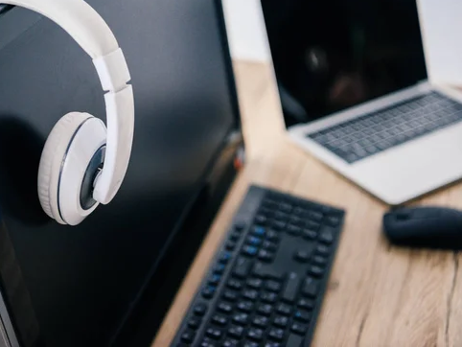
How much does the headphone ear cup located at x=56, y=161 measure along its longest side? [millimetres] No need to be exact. 73
